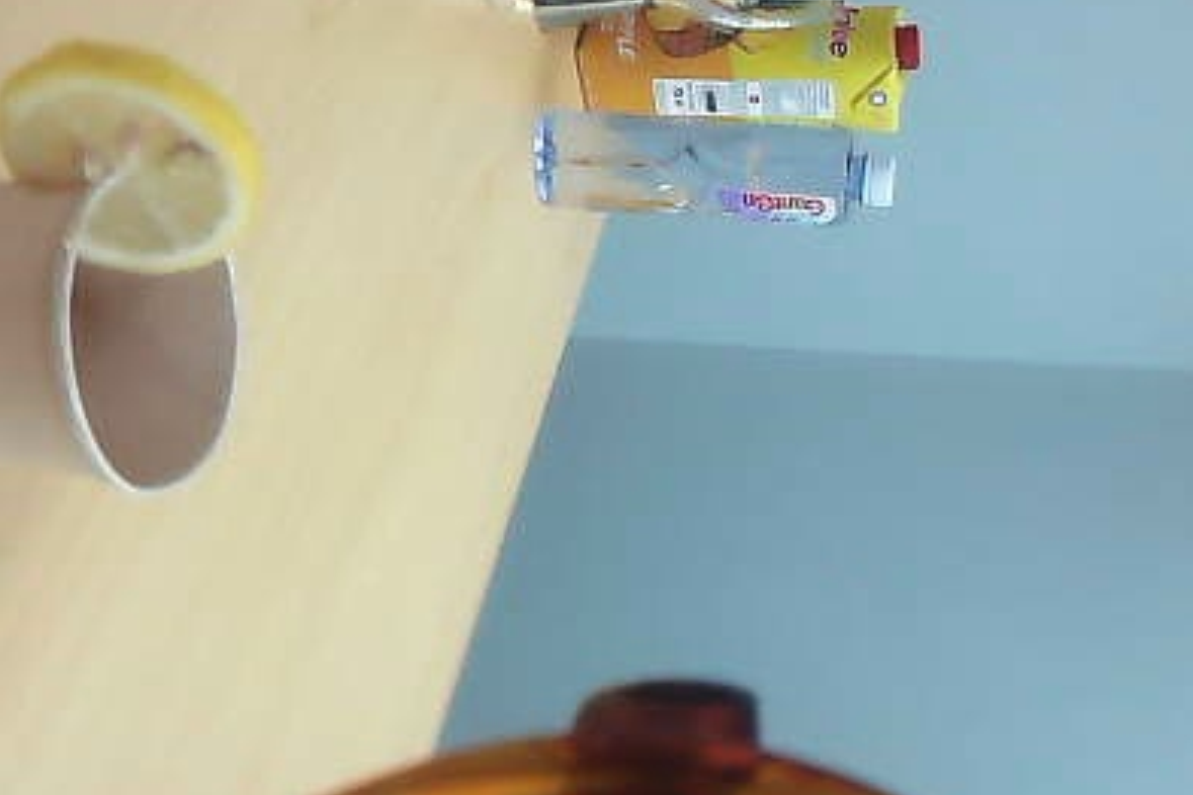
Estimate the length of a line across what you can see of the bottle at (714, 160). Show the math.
Actual span ≈ 6.2 cm
Opposite edges: (711, 212), (717, 121)
Apparent span = √((717 - 711)² + (212 - 121)²) = 91 px
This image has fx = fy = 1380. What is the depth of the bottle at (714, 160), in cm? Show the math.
Distance from the camera = focal length × actual span / apparent span = 1380 × 6.2 / 91 = 94.0 cm
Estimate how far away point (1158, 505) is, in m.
2.481
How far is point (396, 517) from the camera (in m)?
0.717
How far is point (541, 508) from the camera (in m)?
2.466
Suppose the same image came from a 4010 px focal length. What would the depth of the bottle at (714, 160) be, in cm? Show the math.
Distance from the camera = focal length × actual span / apparent span = 4010 × 6.2 / 91 = 273.2 cm
